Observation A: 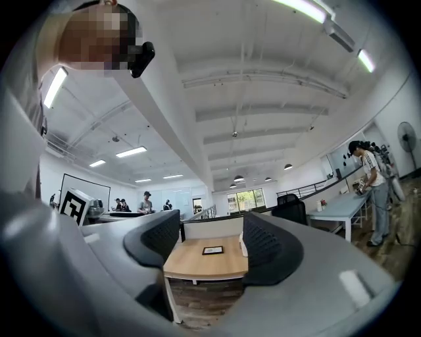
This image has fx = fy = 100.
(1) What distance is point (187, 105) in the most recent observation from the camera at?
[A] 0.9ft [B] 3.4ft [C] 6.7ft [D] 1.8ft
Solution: C
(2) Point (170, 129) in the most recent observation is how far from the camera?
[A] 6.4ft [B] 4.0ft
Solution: B
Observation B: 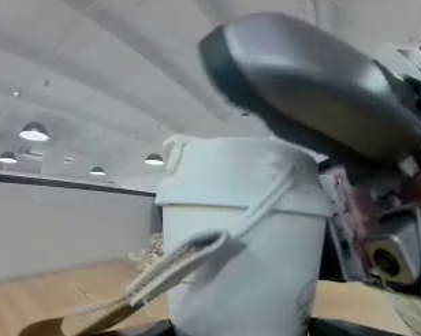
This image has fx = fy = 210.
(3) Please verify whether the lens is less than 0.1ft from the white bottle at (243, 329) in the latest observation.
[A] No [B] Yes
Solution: A
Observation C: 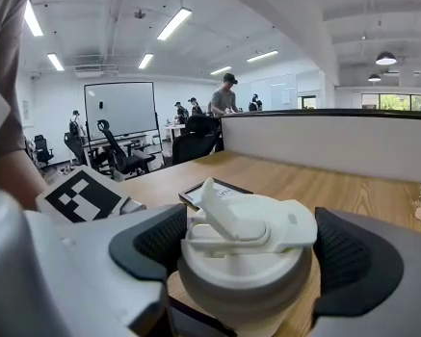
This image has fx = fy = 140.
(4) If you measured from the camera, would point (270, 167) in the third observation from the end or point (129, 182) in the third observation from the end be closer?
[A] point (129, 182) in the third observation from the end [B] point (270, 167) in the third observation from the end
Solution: A
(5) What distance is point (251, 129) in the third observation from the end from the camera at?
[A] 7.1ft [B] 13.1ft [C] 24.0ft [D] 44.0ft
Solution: B
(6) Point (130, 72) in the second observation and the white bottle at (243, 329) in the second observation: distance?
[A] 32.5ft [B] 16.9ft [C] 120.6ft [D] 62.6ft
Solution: B
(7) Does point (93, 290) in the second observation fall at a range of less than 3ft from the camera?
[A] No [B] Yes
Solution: B
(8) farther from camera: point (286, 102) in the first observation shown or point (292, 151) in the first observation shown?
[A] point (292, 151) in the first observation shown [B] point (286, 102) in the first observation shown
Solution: A
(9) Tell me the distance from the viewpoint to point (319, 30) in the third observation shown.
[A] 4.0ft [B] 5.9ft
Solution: B
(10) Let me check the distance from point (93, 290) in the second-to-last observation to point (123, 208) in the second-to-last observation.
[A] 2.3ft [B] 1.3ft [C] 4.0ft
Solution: B
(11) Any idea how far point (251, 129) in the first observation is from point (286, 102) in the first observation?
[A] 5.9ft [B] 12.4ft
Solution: A
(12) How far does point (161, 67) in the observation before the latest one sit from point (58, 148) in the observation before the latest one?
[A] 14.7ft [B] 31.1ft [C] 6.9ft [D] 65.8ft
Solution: A
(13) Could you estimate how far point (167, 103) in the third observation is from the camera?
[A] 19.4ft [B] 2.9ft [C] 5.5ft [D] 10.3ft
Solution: A
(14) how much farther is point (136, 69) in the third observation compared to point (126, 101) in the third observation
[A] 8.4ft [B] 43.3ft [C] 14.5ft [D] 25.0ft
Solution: A
